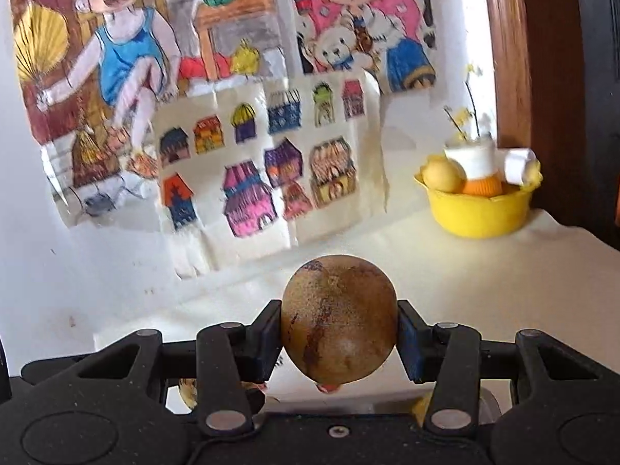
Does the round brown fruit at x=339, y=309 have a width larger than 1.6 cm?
Yep.
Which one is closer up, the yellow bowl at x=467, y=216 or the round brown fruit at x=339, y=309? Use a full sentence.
Looking at the yellow bowl at x=467, y=216 and the round brown fruit at x=339, y=309, what sits nearer the lens is the round brown fruit.
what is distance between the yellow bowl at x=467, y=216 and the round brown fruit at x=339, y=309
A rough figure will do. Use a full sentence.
The yellow bowl at x=467, y=216 and the round brown fruit at x=339, y=309 sit about 49 cm from each other.
